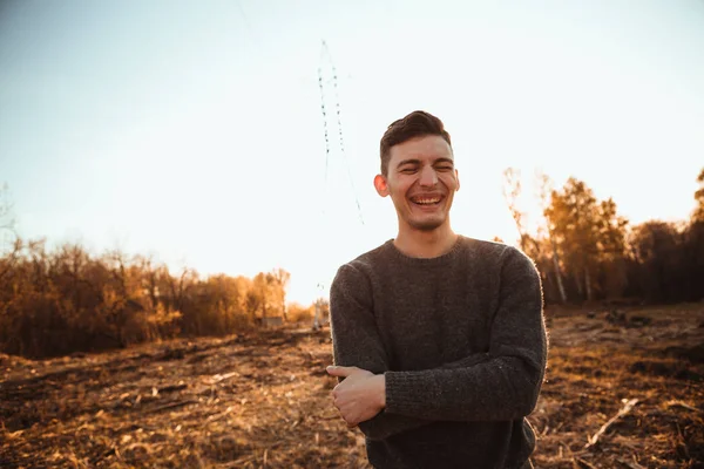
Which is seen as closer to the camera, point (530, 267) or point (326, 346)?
point (530, 267)

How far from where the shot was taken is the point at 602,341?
12.6 meters

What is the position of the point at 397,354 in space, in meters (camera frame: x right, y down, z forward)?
(0.27, 0.71, 1.98)

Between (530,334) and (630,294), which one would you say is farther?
(630,294)

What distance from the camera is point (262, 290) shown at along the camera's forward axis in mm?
53281

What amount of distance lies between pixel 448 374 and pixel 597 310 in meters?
26.3

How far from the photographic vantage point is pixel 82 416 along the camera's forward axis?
25.7ft

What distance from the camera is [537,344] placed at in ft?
5.78

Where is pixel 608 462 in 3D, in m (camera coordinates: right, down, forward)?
(3.15, 2.80, 4.14)

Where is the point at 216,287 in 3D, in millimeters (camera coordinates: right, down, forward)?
(-20171, 7946, 50219)

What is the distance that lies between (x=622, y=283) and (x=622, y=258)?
6.83 ft

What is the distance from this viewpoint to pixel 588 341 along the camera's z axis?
12.9 meters

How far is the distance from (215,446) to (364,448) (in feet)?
8.35

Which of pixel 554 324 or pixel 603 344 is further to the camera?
pixel 554 324

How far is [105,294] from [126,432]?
3738 cm

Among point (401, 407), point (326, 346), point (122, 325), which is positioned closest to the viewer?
point (401, 407)

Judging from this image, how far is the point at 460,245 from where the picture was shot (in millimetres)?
2107

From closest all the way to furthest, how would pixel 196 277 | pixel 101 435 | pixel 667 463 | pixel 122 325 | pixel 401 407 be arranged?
pixel 401 407 → pixel 667 463 → pixel 101 435 → pixel 122 325 → pixel 196 277

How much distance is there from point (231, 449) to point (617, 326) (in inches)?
669

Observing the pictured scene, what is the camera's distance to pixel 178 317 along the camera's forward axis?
44469 mm

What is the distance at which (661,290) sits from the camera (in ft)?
75.5

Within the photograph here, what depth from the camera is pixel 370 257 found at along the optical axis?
2.21 meters

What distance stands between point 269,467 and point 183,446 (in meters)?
1.91
